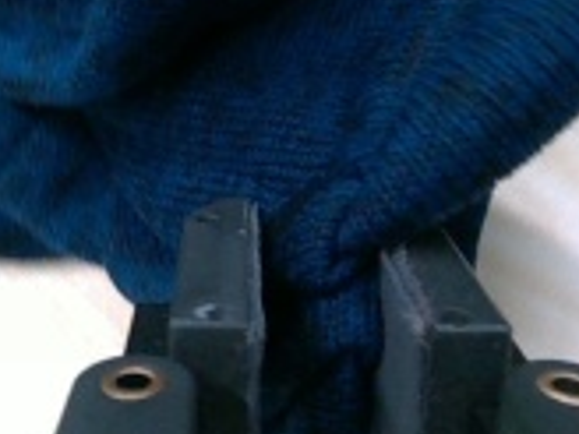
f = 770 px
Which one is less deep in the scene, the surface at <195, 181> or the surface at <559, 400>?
The surface at <559, 400>
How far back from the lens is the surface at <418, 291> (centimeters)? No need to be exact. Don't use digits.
Eight centimetres
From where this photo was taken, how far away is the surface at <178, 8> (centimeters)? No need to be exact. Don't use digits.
Ten centimetres
